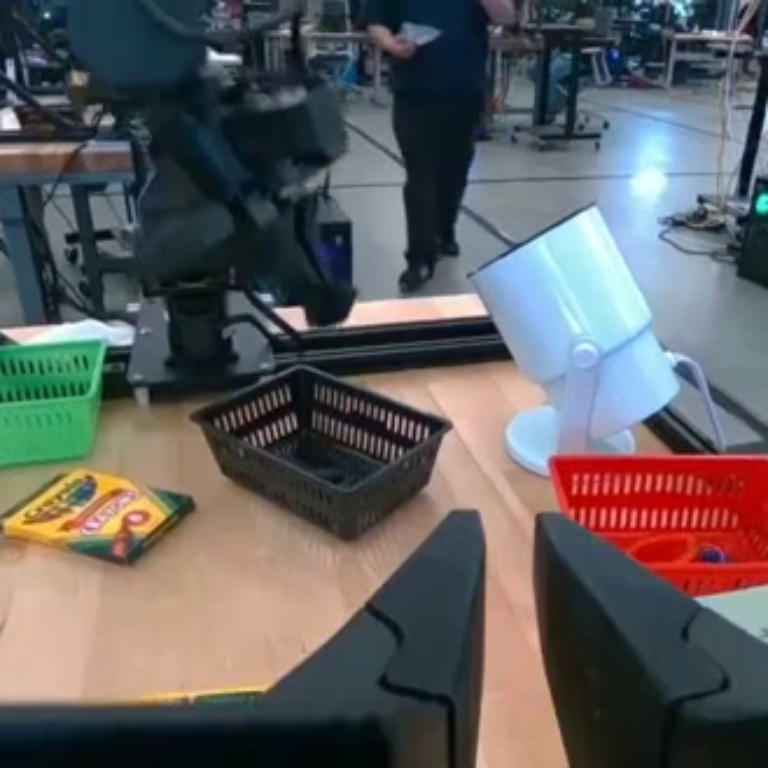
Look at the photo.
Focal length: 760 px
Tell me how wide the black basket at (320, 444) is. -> 16.4 cm
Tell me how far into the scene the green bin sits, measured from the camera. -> 54.3 cm
